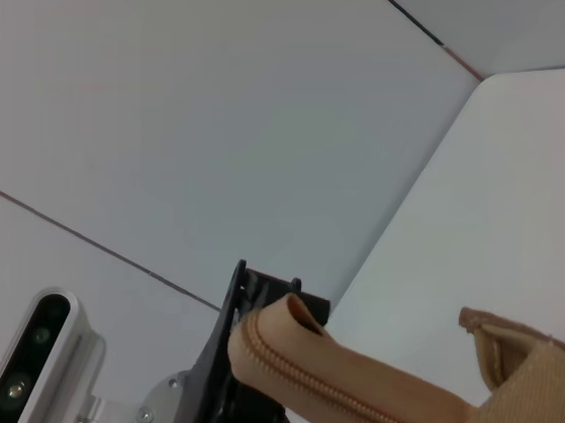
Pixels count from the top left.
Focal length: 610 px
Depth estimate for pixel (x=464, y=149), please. 26.4 in.
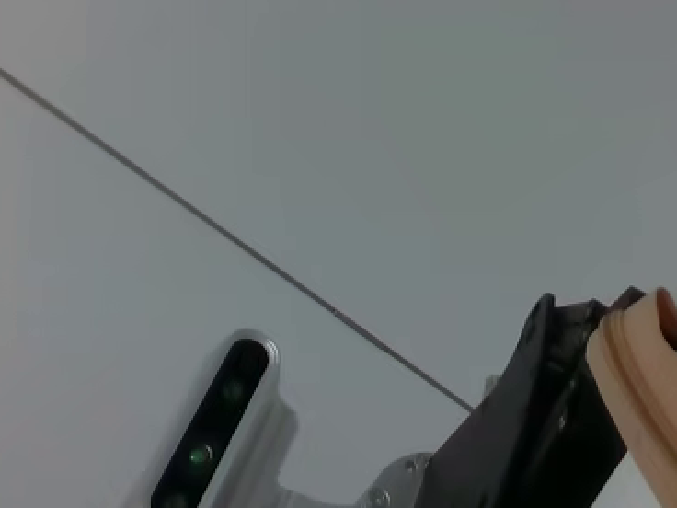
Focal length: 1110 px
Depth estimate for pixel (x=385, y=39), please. 28.4 in.
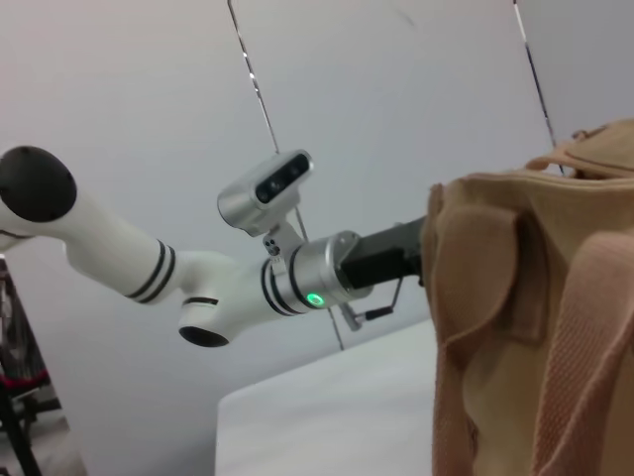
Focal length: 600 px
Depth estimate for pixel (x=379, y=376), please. 27.8 in.
